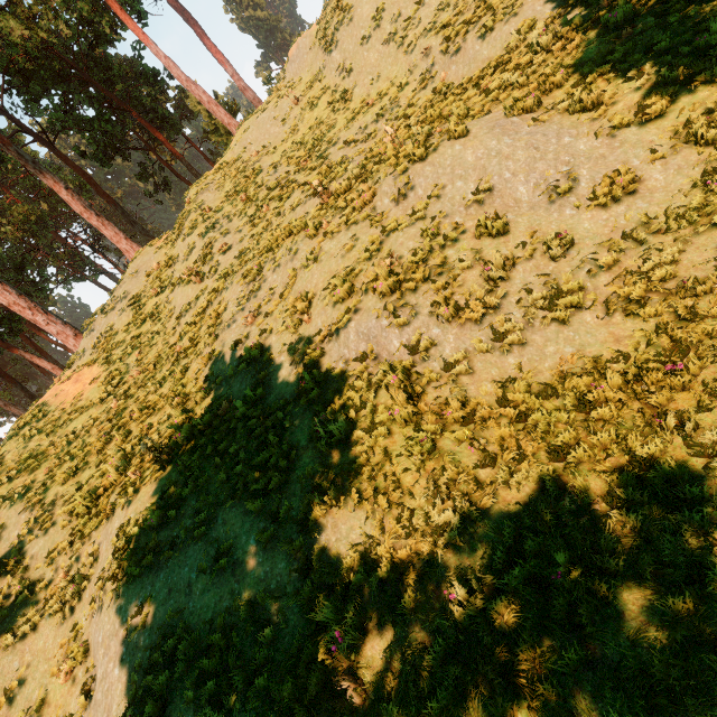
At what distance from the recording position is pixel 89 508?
9.81 metres

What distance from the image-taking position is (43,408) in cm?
1470

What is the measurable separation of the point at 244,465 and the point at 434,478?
3919mm

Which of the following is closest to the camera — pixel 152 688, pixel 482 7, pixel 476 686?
pixel 476 686

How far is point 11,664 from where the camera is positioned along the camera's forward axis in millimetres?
8008

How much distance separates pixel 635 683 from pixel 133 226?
3539cm

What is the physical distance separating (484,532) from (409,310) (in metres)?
4.19

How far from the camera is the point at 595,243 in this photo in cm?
612

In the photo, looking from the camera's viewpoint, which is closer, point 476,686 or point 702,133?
point 476,686

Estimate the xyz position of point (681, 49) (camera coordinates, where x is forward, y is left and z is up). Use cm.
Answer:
(693, -624, 596)

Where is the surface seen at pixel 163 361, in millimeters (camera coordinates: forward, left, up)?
(13656, 7447, -107)

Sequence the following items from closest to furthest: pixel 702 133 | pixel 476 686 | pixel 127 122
pixel 476 686 < pixel 702 133 < pixel 127 122

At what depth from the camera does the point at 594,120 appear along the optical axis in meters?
7.28

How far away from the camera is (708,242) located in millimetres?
5250

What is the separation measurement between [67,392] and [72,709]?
11936 millimetres

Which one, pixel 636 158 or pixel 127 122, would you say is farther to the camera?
pixel 127 122

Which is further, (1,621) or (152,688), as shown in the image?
(1,621)

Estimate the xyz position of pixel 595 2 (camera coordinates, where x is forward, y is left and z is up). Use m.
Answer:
(9.41, -6.22, 9.34)

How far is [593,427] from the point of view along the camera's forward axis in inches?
188

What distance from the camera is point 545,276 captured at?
20.5 feet

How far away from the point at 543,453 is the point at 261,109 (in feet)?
75.4

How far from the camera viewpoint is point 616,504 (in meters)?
4.08

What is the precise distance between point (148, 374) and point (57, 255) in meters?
39.3
